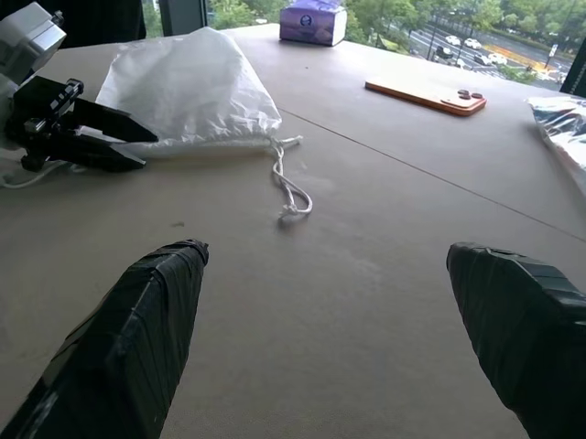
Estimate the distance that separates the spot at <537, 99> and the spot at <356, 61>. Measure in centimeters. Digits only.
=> 33.4
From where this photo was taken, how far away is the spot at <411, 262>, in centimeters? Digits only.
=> 24.6
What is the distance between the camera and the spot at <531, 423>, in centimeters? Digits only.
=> 7.0
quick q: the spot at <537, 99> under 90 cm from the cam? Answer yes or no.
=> Yes
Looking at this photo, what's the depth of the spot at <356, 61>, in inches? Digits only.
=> 28.2
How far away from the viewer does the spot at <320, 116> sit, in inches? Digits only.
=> 17.8
